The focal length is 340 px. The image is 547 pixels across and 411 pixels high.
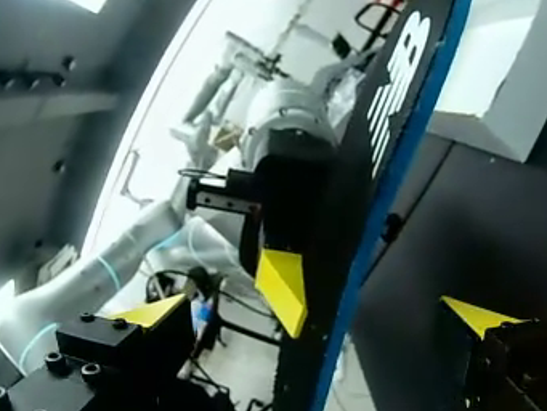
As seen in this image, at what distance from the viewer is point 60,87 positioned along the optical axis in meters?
3.09

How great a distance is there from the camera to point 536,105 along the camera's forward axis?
32.4 cm

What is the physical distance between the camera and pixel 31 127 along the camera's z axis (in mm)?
3288

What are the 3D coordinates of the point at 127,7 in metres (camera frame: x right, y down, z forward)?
(-2.057, -2.584, 3.710)

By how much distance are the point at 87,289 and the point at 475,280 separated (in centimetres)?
61.5

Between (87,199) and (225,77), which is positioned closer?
(225,77)

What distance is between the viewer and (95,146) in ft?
14.98

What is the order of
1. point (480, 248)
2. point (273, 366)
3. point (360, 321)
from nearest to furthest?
point (480, 248) < point (360, 321) < point (273, 366)

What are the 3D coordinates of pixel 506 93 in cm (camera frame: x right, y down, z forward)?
(27.5, -13.1, 32.0)

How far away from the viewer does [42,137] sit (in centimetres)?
361.6

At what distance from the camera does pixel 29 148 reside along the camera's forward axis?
3.42 m

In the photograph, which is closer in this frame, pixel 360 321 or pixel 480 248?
pixel 480 248

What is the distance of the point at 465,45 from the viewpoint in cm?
59.9

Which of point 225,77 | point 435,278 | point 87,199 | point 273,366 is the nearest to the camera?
point 435,278

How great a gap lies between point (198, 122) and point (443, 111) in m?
1.22

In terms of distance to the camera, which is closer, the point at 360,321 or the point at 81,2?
the point at 360,321

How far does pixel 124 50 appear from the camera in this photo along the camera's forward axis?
13.664 ft

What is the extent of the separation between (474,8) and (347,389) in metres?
1.79

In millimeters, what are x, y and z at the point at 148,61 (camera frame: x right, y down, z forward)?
(-1821, -1973, 4277)

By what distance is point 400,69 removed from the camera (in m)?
0.10

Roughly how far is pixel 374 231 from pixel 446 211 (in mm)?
453

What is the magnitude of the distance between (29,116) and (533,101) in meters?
3.54

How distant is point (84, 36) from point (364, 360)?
4304 millimetres
